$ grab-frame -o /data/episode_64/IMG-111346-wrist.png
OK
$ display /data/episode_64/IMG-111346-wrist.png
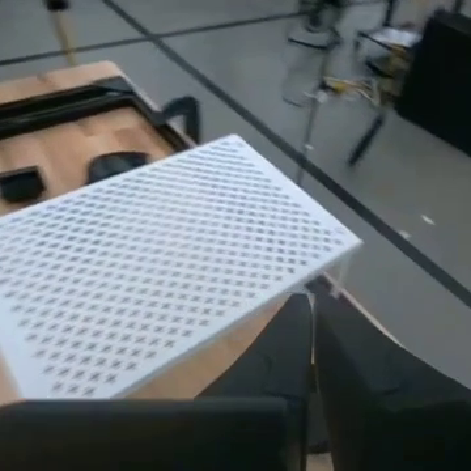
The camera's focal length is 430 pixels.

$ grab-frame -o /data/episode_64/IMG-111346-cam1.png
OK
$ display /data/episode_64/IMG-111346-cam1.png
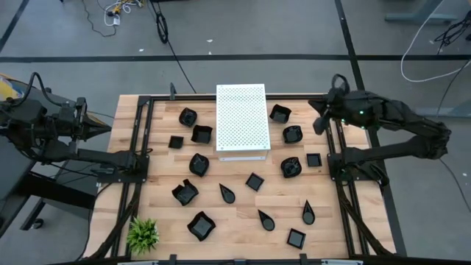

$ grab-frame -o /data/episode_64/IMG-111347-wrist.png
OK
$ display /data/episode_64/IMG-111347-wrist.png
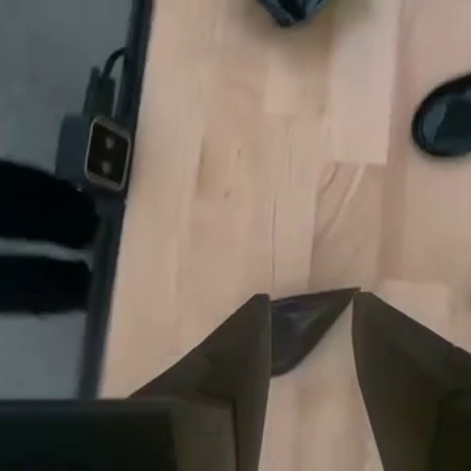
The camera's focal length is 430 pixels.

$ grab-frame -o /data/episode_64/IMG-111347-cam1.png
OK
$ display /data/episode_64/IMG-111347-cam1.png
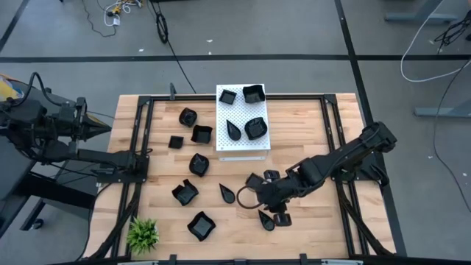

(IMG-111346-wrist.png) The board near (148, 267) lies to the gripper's left.
